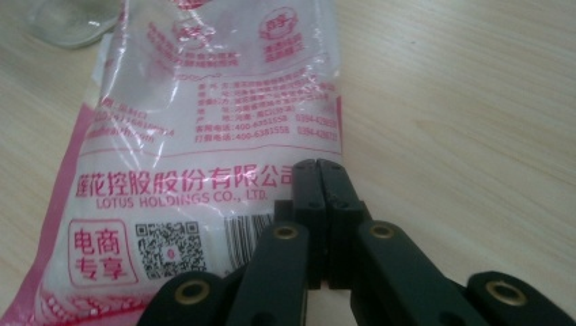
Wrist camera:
Question: Between point (x=53, y=65) and the bag @ (x=205, y=102), what's the distance? Give it in m.
Answer: 0.122

Question: From the camera, how far is the bag @ (x=205, y=102)? Give it in m.
Answer: 0.155

Question: Point (x=226, y=98) — depth? Give it in m.
Answer: 0.159

Question: Give me the range from the camera to point (x=469, y=254). Give it in m.
Answer: 0.146

Question: Which is farther out, point (x=209, y=78) or point (x=383, y=37)?
Answer: point (x=383, y=37)

Question: Looking at this photo, what's the depth of point (x=450, y=218)? Give it in m.
Answer: 0.155

Question: Out of point (x=53, y=65) and point (x=36, y=194), which one is the farther away?
Answer: point (x=53, y=65)

Question: What distance is there between point (x=36, y=194) and point (x=209, y=78)? Give it in m.
Answer: 0.108

